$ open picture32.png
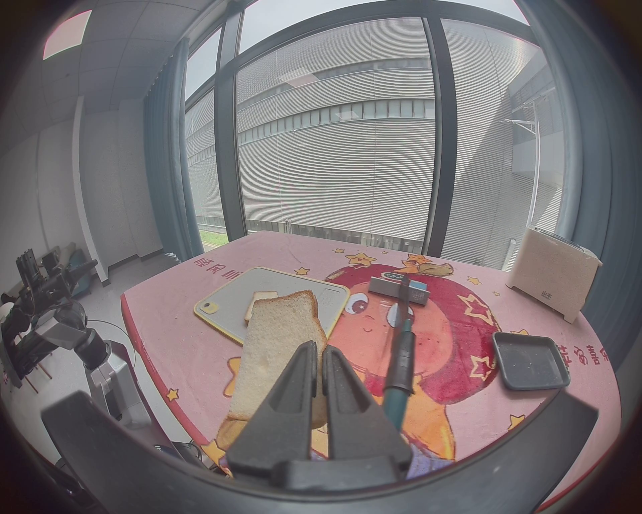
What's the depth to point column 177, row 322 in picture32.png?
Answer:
25.2 centimeters.
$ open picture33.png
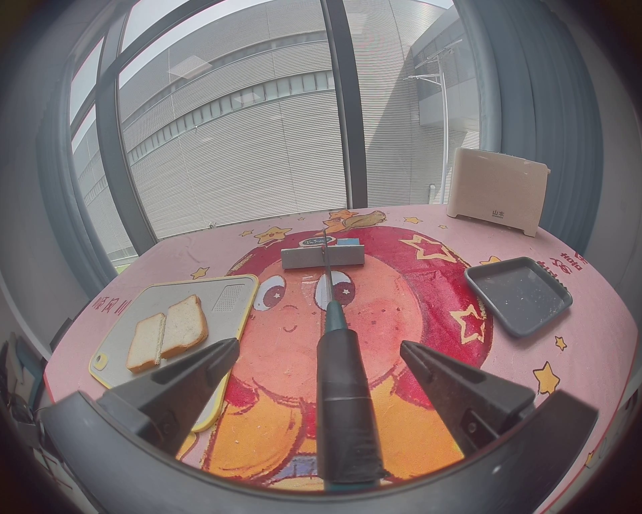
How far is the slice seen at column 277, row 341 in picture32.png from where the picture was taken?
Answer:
9.4 centimeters.
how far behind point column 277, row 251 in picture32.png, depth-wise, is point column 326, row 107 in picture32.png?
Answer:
23.8 centimeters.
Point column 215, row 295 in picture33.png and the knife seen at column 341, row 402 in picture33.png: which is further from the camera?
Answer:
Point column 215, row 295 in picture33.png.
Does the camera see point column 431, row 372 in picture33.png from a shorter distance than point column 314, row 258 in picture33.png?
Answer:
Yes.
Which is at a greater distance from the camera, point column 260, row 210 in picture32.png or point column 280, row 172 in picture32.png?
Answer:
Point column 260, row 210 in picture32.png.
